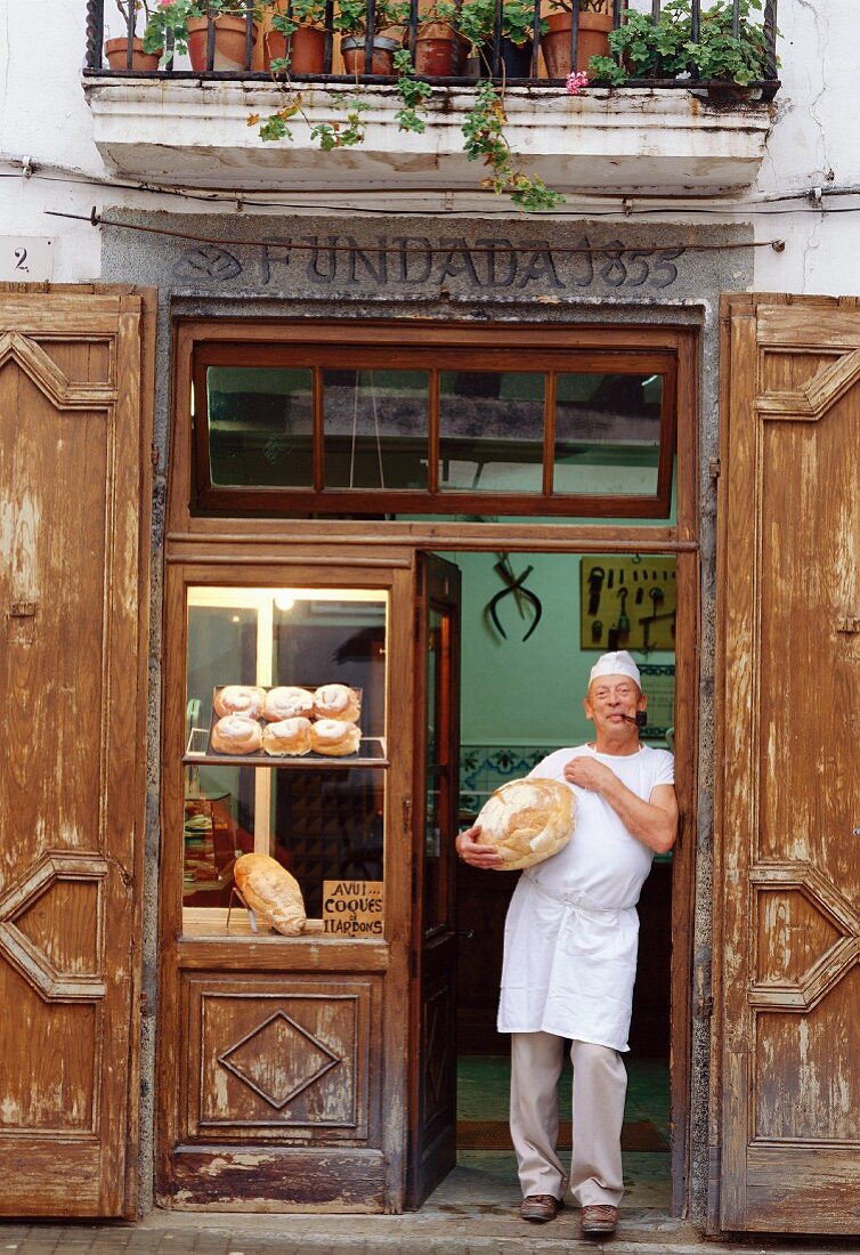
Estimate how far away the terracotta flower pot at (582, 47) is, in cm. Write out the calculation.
Edges: (540, 45), (608, 45)
Actual size across the view ≈ 26.2 cm
Apparent size = 608 − 540 = 68 px
Focal length ≈ 1610 px
Distance from the camera = focal length × actual size ÷ apparent size = 1610 × 26.2 ÷ 68 = 620.3 cm
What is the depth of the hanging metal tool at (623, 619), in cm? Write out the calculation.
Edges: (621, 588), (625, 644)
Actual size across the view ≈ 37.2 cm
Apparent size = √((625 − 621)² + (644 − 588)²) = 56 px
Distance from the camera = focal length × actual size ÷ apparent size = 1610 × 37.2 ÷ 56 = 1069.5 cm
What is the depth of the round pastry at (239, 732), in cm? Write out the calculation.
Edges: (211, 735), (262, 735)
Actual size across the view ≈ 20.4 cm
Apparent size = 262 − 211 = 51 px
Distance from the camera = focal length × actual size ÷ apparent size = 1610 × 20.4 ÷ 51 = 644.0 cm
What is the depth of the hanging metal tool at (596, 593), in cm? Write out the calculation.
Edges: (598, 566), (590, 615)
Actual size across the view ≈ 33.0 cm
Apparent size = √((598 − 590)² + (615 − 566)²) = 50 px
Distance from the camera = focal length × actual size ÷ apparent size = 1610 × 33.0 ÷ 50 = 1062.6 cm
